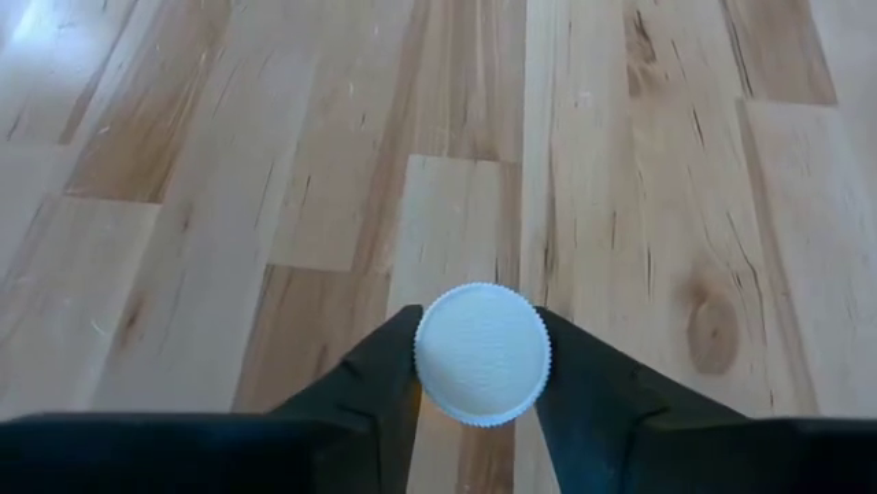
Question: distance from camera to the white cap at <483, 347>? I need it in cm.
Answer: 8.5 cm

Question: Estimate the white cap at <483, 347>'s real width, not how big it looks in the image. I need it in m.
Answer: 0.026 m

